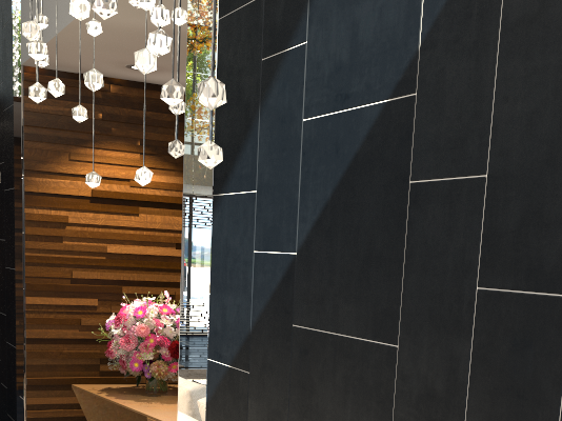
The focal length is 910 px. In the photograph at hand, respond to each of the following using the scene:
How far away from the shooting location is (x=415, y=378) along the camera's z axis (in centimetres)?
202

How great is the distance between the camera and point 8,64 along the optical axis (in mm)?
6840

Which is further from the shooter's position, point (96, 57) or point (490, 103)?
point (96, 57)

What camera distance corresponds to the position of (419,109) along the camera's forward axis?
2102mm

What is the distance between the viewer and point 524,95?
5.86ft

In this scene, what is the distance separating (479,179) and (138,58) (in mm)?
718

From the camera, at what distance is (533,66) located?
1.77 m

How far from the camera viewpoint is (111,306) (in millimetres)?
6588

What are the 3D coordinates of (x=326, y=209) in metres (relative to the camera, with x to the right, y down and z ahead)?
(0.12, 0.00, 2.46)

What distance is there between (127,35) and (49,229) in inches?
65.8

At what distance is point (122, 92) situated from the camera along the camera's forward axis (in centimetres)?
668

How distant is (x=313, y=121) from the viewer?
2564mm

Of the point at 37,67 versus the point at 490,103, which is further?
the point at 37,67

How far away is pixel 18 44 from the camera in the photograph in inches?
256

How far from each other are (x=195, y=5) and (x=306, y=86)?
97 cm

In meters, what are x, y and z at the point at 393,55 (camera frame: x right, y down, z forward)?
(0.26, -0.34, 2.22)

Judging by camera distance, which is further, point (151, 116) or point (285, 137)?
point (151, 116)

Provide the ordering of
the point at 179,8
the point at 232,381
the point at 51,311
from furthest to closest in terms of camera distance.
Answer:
1. the point at 51,311
2. the point at 232,381
3. the point at 179,8

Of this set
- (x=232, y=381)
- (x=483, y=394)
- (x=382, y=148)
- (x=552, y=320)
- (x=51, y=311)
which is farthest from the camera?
(x=51, y=311)

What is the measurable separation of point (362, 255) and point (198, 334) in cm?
116

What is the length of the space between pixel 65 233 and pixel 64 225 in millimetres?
55

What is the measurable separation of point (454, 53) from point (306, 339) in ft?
2.89

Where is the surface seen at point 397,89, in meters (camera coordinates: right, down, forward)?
(0.27, -0.26, 2.19)
